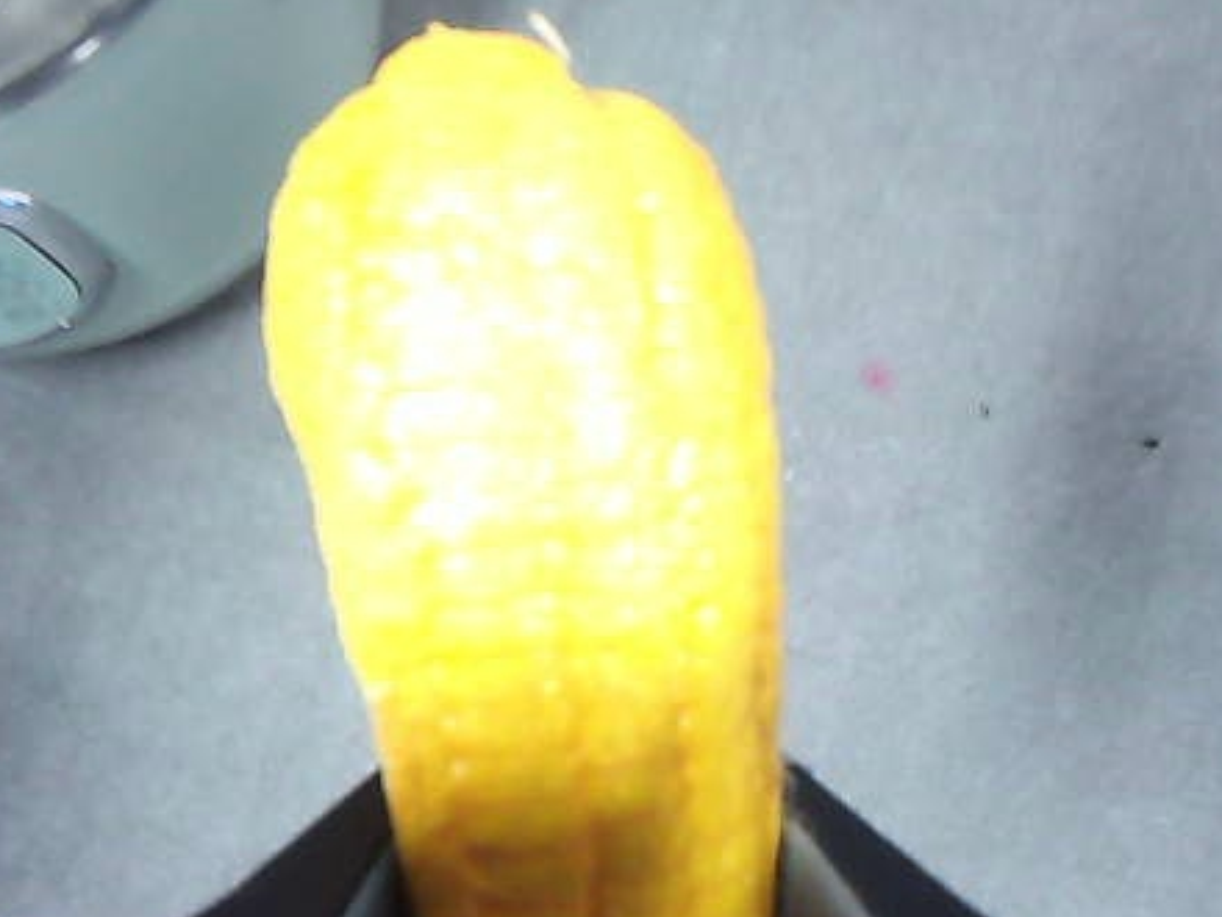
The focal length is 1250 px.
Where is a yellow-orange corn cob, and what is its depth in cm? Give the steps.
Position in the image: (517, 351)
Edges: (349, 645), (780, 604)
Size in pixels = sqrt((780 - 349)^2 + (645 - 604)^2) = 433 px
True size: about 3.5 cm
Distance from the camera = focal length * true size / size in pixels = 1250 * 3.5 / 433 = 10.1 cm
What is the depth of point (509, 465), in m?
0.092
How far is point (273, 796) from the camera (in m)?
0.408
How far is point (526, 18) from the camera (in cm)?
47.0
